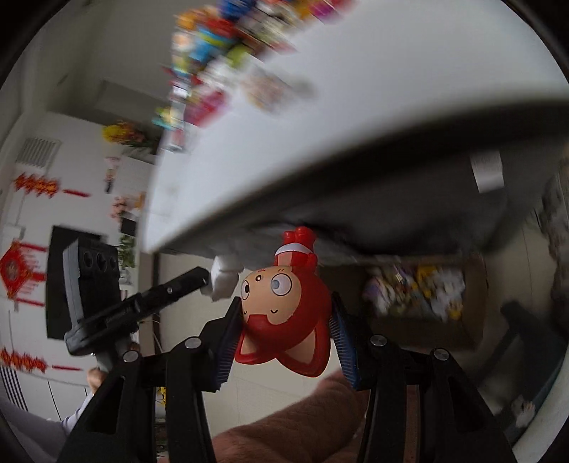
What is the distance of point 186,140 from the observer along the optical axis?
30.5cm

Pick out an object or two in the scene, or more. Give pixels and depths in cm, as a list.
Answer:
- cardboard box (423, 303): 60.3 cm
- white table (350, 89): 11.4 cm

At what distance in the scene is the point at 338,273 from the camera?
59.7 centimetres

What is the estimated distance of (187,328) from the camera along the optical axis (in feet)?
5.61

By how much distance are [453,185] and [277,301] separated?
0.21 meters

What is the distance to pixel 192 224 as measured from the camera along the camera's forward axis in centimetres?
23.5

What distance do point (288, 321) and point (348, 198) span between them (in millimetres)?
152

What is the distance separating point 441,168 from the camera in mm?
143

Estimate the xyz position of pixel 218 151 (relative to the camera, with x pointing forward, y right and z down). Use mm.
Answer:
(212, -74, -103)

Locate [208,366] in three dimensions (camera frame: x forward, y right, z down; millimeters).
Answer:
(67, -28, 43)

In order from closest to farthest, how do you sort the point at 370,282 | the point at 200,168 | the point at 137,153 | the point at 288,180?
1. the point at 288,180
2. the point at 200,168
3. the point at 370,282
4. the point at 137,153

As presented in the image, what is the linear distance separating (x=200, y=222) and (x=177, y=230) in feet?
0.15

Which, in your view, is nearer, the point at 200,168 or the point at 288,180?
the point at 288,180

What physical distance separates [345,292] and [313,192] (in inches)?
19.39

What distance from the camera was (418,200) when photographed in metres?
0.21

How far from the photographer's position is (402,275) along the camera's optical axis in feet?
2.19

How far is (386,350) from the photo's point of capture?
69 mm

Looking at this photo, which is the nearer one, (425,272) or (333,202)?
(333,202)
